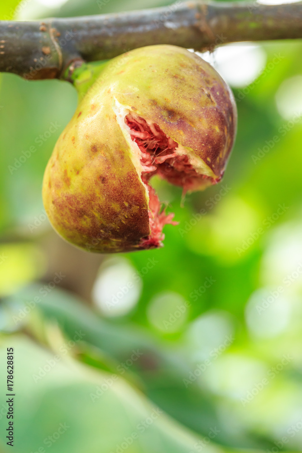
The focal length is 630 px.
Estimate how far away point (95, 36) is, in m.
0.17
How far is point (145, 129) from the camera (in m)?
0.16
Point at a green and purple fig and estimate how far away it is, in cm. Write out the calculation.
Location: (137, 148)
Edge pixels: (66, 239), (204, 61)
Size in pixels = √((204 − 66)² + (239 − 61)²) = 225 px
Actual size ≈ 5.6 cm
Distance from the camera = focal length × actual size ÷ size in pixels = 630 × 5.6 ÷ 225 = 15.7 cm
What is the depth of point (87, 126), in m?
0.15
